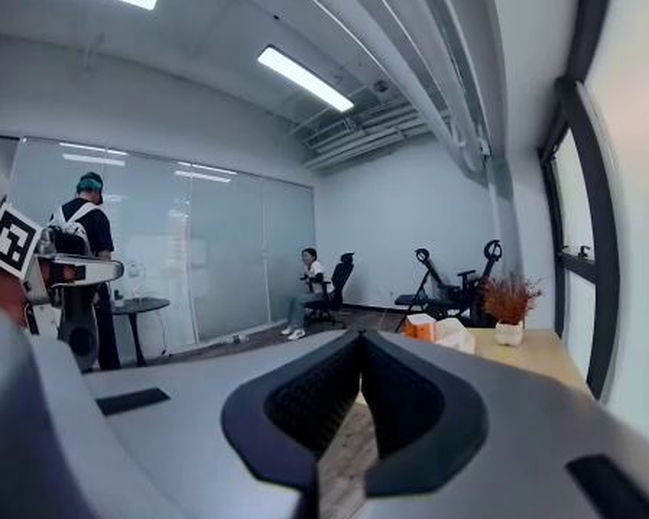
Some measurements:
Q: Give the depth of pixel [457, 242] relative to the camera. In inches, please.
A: 101.6 in
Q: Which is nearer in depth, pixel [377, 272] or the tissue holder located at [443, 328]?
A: The tissue holder located at [443, 328]
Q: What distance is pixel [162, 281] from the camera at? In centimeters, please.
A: 248.6 cm
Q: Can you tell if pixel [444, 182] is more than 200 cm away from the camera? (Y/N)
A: Y
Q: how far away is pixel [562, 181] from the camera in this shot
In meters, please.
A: 0.891 m
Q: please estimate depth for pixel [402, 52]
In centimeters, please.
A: 167.6 cm
